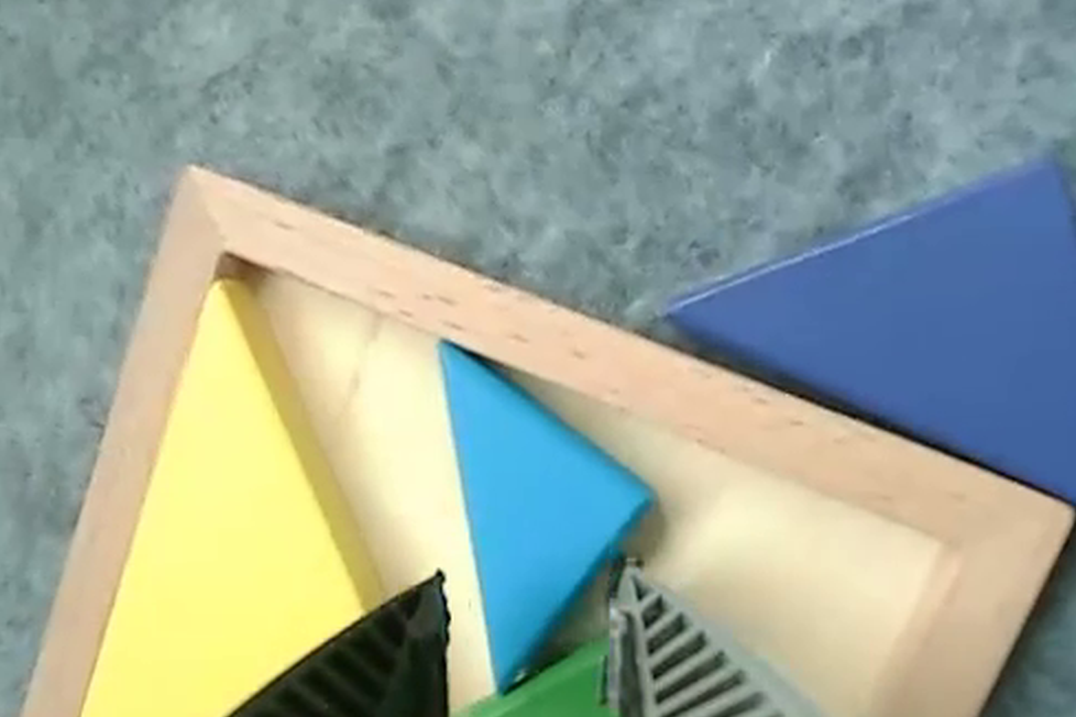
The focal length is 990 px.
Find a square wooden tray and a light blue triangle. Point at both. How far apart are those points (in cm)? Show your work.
Square wooden tray: pixel (791, 429), depth ≈ 12.1 cm
Light blue triangle: pixel (526, 495), depth ≈ 12.8 cm
Offset in the image plane ≈ 3.3 cm
Depth offset = 12.8 − 12.1 = 0.7 cm
Total distance = √(offset in the image plane² + depth offset²) = √(3.3² + 0.7²) = 3.4 cm
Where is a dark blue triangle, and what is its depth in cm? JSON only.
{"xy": [956, 339], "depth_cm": 11.6}
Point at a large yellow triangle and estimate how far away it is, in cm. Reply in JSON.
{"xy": [221, 572], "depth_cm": 14.2}
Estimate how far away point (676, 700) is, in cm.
9.9
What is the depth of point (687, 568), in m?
0.133
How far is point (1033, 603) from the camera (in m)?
0.126
